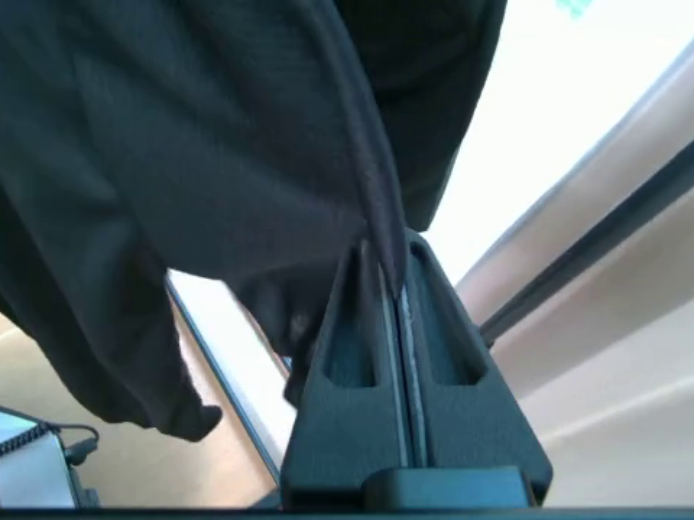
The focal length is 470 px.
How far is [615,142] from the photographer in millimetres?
434

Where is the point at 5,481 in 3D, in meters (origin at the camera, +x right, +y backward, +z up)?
(-0.531, -0.720, -0.345)

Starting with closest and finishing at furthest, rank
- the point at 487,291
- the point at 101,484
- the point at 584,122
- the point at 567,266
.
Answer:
the point at 567,266 < the point at 584,122 < the point at 487,291 < the point at 101,484

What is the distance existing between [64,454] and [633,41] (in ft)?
3.16

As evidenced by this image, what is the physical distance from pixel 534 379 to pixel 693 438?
20.8 centimetres

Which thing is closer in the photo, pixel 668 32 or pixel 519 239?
pixel 668 32

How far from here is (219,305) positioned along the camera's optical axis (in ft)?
4.03

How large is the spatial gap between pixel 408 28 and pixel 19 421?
839 millimetres

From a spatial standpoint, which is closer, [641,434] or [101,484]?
[641,434]

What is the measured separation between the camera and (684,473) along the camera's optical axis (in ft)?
1.80

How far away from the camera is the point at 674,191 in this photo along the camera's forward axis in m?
0.25

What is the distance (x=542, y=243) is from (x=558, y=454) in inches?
14.55

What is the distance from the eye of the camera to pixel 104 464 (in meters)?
0.98

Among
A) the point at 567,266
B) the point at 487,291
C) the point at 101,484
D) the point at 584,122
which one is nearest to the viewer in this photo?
the point at 567,266

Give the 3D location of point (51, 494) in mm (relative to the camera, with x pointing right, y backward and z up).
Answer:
(-467, -732, -372)

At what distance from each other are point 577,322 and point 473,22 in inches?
14.89

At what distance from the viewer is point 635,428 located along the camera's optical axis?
0.58 metres

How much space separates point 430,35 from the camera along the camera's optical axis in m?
0.51

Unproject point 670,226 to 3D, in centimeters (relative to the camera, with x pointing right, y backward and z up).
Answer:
(31.4, -44.6, 3.3)

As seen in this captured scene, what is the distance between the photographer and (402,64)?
20.94 inches

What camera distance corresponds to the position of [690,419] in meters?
0.52

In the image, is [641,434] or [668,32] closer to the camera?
[668,32]

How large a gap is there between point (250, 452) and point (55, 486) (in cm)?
42.0
